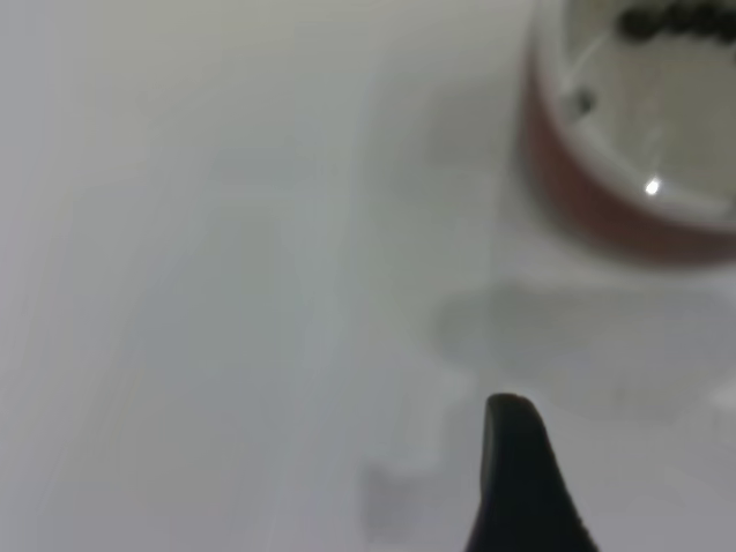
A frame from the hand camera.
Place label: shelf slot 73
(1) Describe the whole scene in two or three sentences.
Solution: A blurry close-up shows a pale, mostly empty surface with soft shadows. Part of a round container with a reddish outside and a light inside is at the top right, with dark spots inside it. A dark, tapered fingertip, probably the gripper's, pokes up from the bottom edge.
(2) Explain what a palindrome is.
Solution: A palindrome is a word or phrase that reads the same forwards and backwards.
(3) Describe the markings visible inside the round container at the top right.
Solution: A row of dark, bead-like spots
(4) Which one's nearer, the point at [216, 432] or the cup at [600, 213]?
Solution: The cup at [600, 213], I think.
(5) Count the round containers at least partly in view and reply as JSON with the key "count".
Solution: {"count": 1}
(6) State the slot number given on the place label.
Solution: Slot 73
